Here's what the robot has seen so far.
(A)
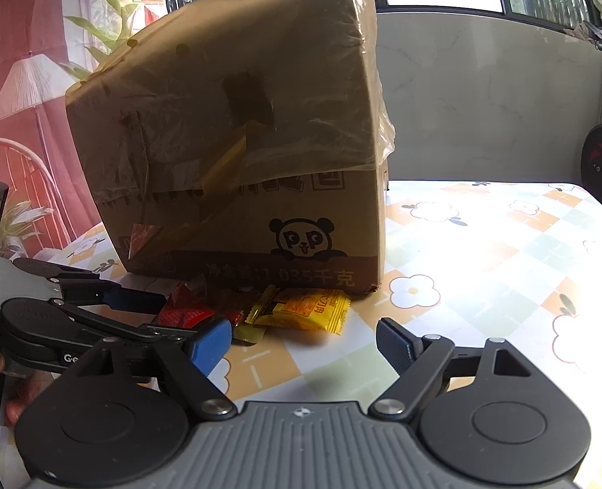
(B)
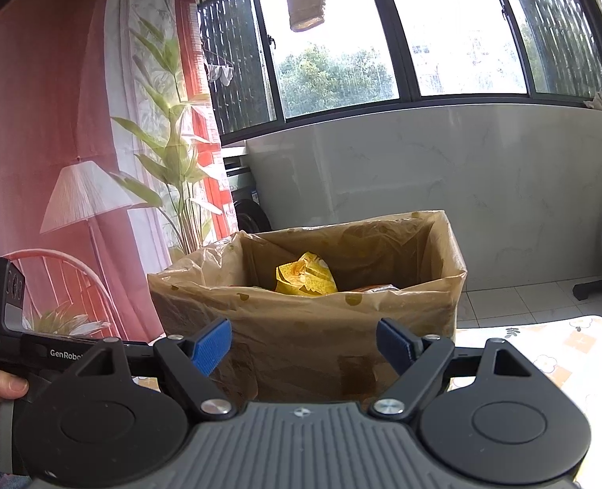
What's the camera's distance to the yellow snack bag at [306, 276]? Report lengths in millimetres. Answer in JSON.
{"value_mm": 340}

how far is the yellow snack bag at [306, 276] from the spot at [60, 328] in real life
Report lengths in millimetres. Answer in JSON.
{"value_mm": 505}

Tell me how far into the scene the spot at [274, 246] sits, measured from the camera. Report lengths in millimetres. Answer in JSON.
{"value_mm": 433}

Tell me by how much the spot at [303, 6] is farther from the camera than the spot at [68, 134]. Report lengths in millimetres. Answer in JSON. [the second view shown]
{"value_mm": 528}

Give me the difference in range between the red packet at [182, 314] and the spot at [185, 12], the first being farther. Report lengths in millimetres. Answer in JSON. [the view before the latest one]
{"value_mm": 75}

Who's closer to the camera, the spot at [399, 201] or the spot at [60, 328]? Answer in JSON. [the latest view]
{"value": "spot at [60, 328]"}

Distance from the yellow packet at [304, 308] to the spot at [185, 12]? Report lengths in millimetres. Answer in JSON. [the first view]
{"value_mm": 213}

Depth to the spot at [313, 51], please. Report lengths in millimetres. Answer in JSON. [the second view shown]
{"value_mm": 1407}

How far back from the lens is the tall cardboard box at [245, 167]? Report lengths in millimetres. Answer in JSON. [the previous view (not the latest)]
{"value_mm": 179}

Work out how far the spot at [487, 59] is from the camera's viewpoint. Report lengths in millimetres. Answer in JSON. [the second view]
{"value_mm": 1126}

